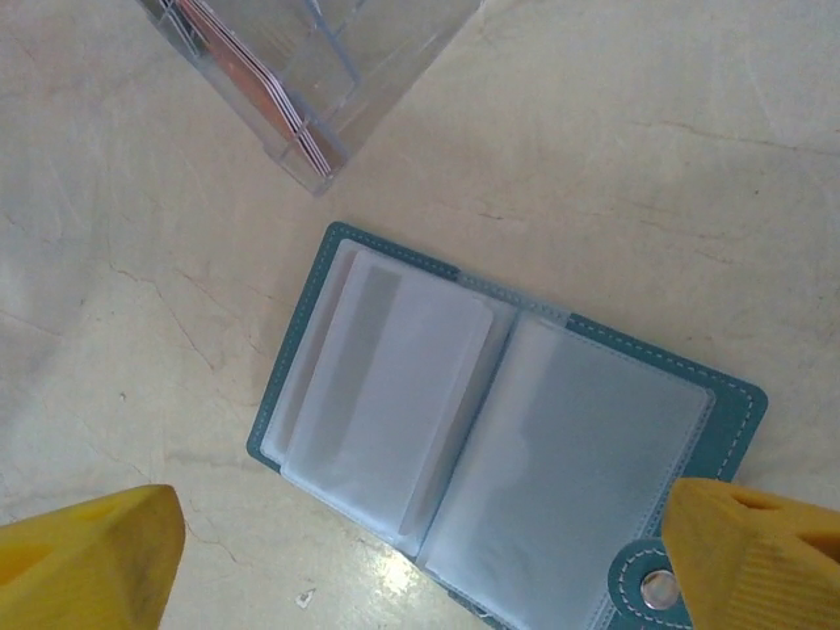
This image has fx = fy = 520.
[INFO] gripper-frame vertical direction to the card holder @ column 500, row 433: down
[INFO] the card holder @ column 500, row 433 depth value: 167 mm
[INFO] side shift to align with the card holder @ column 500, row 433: right 26 mm
